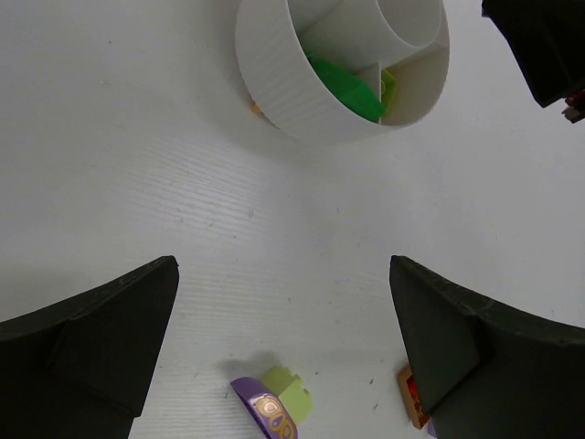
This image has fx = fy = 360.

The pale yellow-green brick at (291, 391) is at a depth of 10 inches.
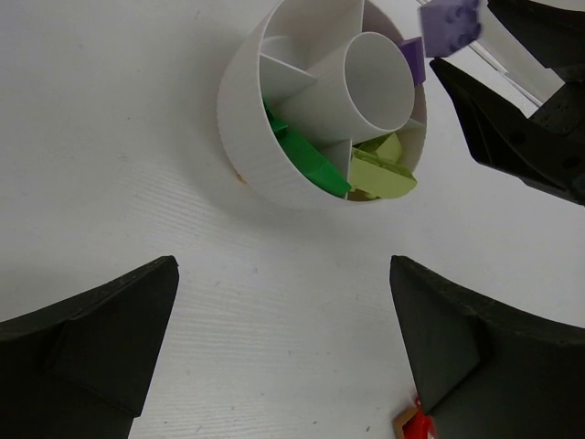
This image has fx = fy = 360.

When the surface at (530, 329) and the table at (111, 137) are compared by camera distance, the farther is the table at (111, 137).
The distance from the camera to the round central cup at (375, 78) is 10 inches.
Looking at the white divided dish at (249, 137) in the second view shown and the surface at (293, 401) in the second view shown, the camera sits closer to the white divided dish at (249, 137) in the second view shown.
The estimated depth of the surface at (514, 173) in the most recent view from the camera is 9 inches.
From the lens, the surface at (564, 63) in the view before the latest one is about 8 inches away.
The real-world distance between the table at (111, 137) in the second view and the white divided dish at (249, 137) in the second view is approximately 4 inches.
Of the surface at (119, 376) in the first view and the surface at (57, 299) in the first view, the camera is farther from the surface at (57, 299) in the first view.
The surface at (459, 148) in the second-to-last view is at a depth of 17 inches.
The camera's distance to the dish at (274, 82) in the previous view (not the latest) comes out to 9 inches.
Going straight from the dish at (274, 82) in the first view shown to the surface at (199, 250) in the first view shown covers 5 inches.
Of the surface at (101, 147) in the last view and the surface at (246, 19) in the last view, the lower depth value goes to the surface at (101, 147) in the last view.
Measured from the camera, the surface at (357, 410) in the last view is 14 inches away.
